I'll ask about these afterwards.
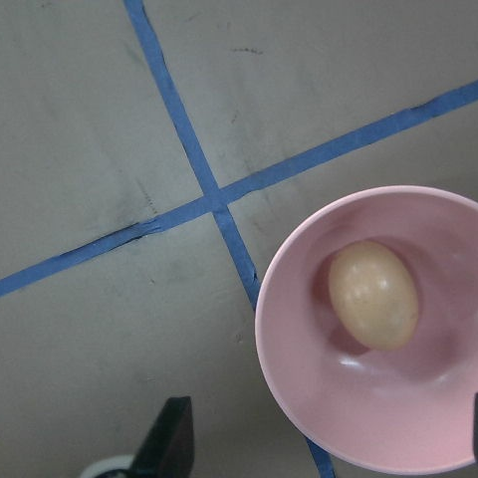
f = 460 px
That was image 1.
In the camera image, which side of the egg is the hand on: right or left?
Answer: left
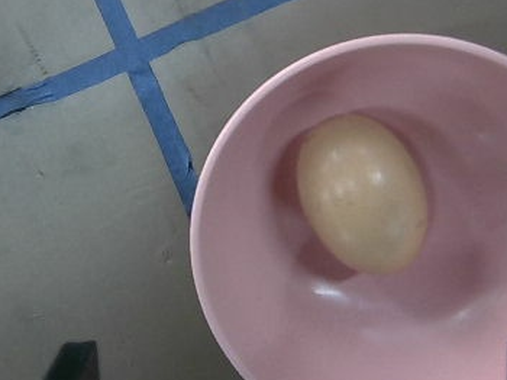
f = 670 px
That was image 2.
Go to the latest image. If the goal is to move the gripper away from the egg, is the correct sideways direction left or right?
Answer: left
